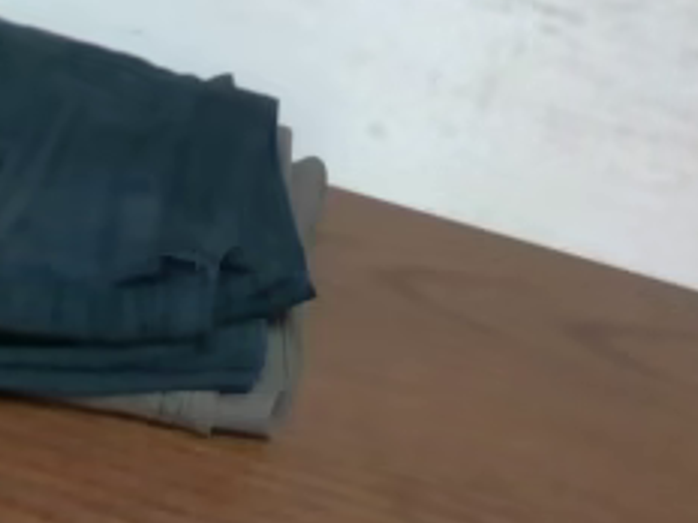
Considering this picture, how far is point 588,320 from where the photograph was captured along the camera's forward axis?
1.817 feet

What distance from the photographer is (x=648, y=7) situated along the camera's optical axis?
55.8 centimetres

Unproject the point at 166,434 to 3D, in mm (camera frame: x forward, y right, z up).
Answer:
(370, -70, -66)

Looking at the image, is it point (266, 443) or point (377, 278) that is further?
point (377, 278)

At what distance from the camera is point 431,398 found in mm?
443

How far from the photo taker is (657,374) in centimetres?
52.4

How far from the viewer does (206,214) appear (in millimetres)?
432

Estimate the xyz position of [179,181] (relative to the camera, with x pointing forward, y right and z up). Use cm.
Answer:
(45.2, -7.8, 3.6)

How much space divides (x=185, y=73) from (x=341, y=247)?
0.461 feet

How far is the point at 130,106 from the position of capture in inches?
19.16

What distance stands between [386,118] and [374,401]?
0.720ft

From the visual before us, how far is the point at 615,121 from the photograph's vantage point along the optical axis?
0.59 metres

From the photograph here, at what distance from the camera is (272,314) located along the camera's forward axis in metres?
0.41

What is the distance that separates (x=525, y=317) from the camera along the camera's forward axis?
535 mm

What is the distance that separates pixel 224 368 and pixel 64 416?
63 millimetres

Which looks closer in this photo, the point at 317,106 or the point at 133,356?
the point at 133,356

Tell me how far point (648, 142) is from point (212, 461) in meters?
0.36

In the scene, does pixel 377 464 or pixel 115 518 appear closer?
pixel 115 518

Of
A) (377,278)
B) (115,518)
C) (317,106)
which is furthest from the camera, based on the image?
(317,106)

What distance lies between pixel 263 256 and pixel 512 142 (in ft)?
0.76

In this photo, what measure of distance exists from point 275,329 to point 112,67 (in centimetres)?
17.8

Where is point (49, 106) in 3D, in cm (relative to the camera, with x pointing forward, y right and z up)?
(46.0, -13.9, 7.1)

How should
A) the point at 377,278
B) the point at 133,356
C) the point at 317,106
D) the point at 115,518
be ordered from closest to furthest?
the point at 115,518 → the point at 133,356 → the point at 377,278 → the point at 317,106
